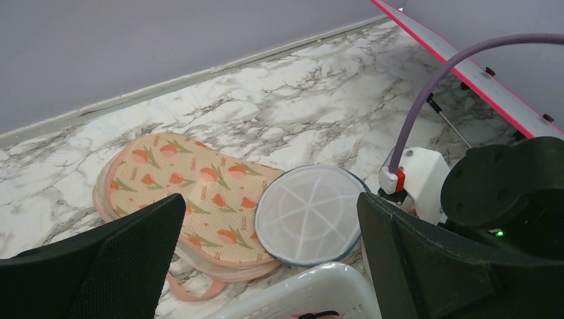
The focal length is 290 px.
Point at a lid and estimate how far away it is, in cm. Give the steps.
Pixel: (306, 218)
Edges: (301, 266), (317, 165)
Span in pixels = √((317 − 301)² + (266 − 165)²) = 102 px
Physical span ≈ 13.7 cm
Depth = focal length × physical span / span in pixels = 290 × 13.7 / 102 = 39.0 cm
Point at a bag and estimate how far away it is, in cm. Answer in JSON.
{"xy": [165, 165], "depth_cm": 45.4}
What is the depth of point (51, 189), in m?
0.452
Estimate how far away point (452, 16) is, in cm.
70.1
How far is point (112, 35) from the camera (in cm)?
48.8
